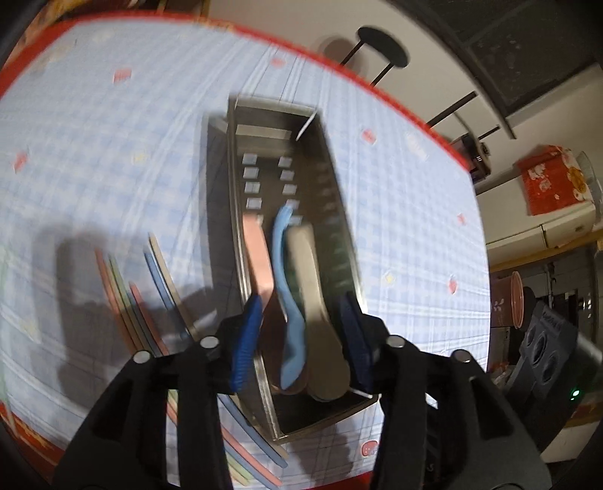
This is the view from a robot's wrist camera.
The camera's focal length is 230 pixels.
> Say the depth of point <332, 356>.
Around 16.8 centimetres
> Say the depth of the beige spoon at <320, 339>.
Around 16.7 centimetres
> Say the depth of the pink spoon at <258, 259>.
Around 16.9 centimetres
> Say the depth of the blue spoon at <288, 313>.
Around 16.2 centimetres
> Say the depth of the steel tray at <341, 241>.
Around 18.9 centimetres
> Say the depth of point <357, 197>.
Around 26.0 centimetres
